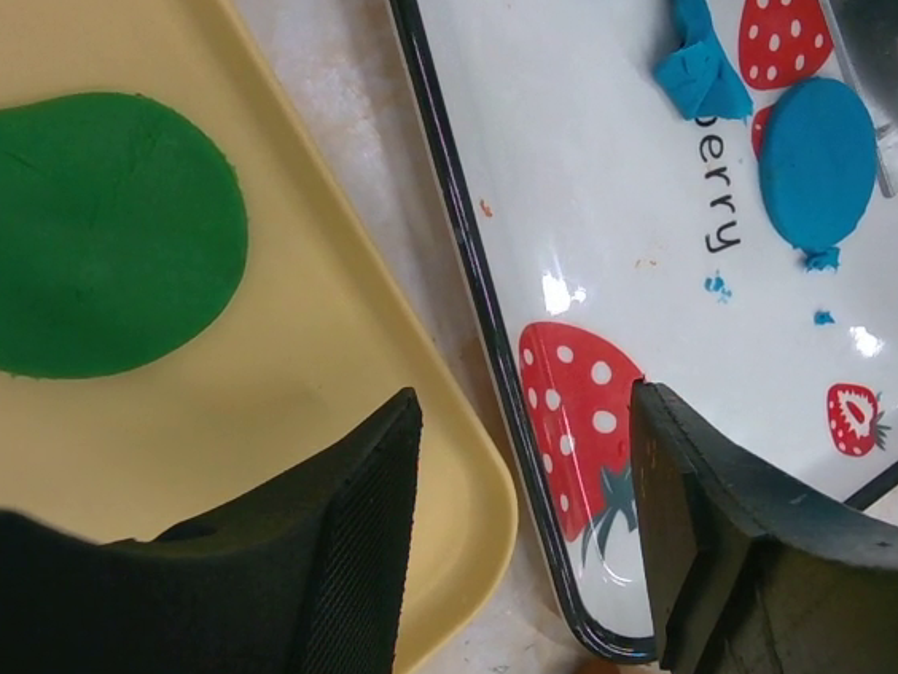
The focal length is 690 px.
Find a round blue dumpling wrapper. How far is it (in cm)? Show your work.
Location: (817, 161)
Opposite edges: (818, 78), (818, 260)
Size in pixels = 260 − 78 = 182 px
Physical size ≈ 6.7 cm
Depth = focal length × physical size / size in pixels = 690 × 6.7 / 182 = 25.4 cm
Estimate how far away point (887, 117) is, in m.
0.276
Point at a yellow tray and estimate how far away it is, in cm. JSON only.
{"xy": [19, 16], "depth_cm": 13.5}
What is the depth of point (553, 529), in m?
0.207
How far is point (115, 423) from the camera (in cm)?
15.3
